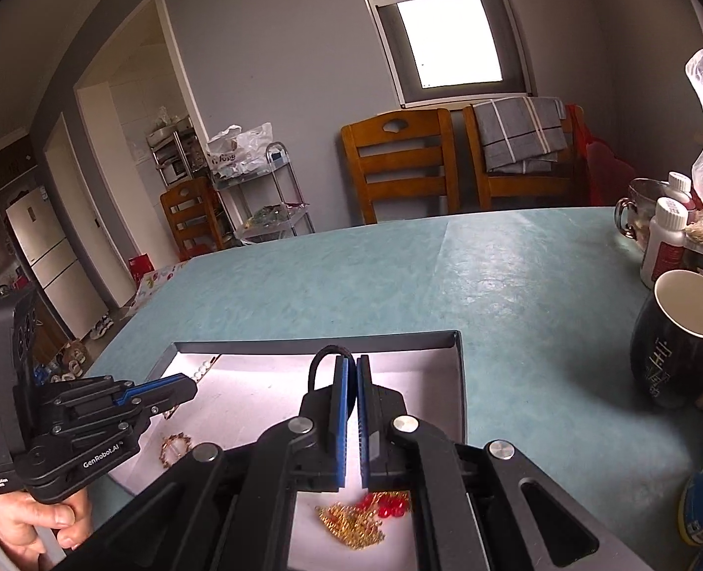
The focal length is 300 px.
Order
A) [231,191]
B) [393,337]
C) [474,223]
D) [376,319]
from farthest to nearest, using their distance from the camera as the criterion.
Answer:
[231,191], [474,223], [376,319], [393,337]

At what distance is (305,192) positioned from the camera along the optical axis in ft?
4.311

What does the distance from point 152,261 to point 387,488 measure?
2.593 metres

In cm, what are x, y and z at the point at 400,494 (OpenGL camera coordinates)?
(3.0, -12.5, -14.9)

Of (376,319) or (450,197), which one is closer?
(376,319)

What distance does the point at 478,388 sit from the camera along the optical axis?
206 mm

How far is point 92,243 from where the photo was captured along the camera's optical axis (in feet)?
7.573

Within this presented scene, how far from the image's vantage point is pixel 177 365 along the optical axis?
0.291 metres

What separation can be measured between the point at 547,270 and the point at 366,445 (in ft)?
1.015

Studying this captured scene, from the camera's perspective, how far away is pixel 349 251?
0.446 m

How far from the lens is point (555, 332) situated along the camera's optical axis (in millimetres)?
221

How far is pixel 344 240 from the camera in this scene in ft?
1.589

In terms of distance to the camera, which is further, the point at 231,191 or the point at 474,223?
the point at 231,191

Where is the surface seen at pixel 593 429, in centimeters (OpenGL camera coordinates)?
(16.7, -9.8, -14.0)

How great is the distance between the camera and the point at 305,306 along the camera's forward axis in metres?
0.359

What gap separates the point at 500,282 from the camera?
0.298m

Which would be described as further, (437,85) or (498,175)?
(437,85)

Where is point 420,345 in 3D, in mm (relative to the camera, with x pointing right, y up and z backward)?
(52, -45, -220)

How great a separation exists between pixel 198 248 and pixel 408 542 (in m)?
1.841

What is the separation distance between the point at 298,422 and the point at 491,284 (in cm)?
27.8

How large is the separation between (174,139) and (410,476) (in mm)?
2601

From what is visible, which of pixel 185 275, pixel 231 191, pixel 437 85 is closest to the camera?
pixel 185 275

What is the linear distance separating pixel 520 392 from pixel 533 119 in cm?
92.1
